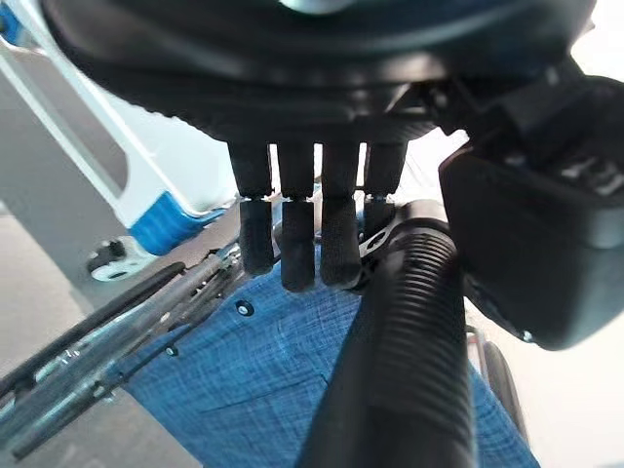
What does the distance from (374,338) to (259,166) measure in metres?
0.09

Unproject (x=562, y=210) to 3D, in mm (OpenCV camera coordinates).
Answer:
(48, -7, 60)

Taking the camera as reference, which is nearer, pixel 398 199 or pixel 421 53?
pixel 421 53

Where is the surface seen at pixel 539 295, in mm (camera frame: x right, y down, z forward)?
(53, 13, 74)

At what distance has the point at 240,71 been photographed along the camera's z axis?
0.06 meters

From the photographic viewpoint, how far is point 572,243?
0.06m

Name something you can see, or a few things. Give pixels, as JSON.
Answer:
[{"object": "ribbed push handle", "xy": [405, 362]}]

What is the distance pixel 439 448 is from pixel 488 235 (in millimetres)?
54

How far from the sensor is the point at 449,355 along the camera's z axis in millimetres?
60

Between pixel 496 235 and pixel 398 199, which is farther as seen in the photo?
pixel 398 199

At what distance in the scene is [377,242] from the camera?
128 mm

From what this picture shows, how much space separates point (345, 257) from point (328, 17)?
82 millimetres

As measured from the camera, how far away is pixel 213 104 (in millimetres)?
74

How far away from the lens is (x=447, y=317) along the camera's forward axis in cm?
6.9

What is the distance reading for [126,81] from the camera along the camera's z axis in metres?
0.07

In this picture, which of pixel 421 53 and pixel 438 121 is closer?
pixel 421 53

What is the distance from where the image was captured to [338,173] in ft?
0.42
